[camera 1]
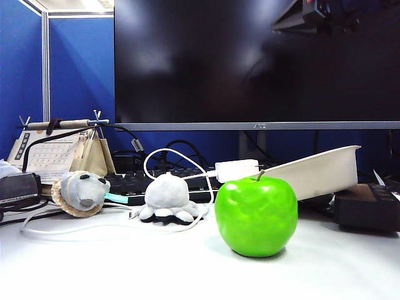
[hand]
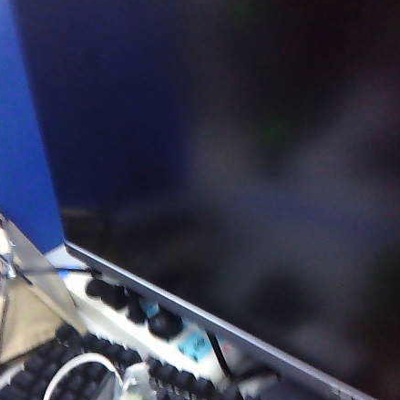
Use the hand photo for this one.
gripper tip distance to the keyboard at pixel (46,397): 31.7 cm
